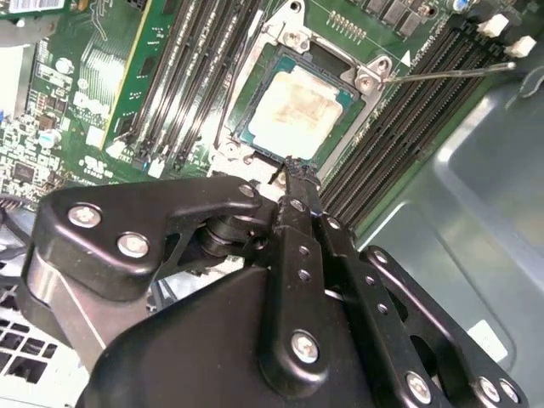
Prompt: Let me know the depth of the cpu located at x=297, y=110.
[A] 18.6 cm
[B] 110.9 cm
[C] 61.1 cm
[D] 33.7 cm
Response: [A]

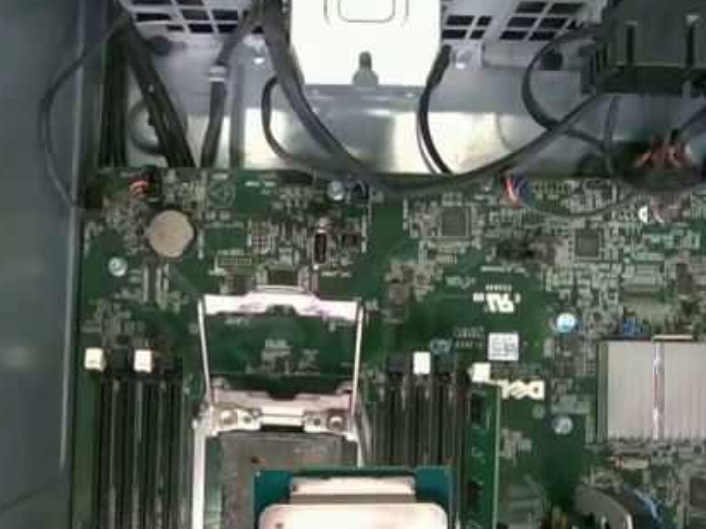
Prompt: Let me know the depth of the ribbed heat sink located at x=660, y=388.
[A] 28.8 cm
[B] 13.9 cm
[C] 6.7 cm
Response: [A]

